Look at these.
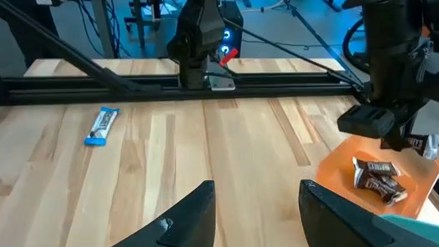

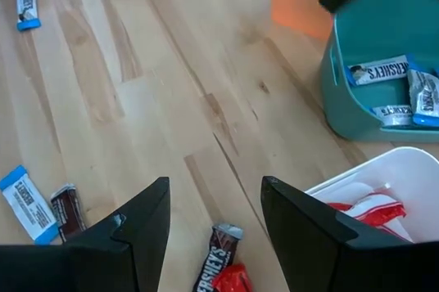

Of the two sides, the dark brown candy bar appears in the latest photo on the left.
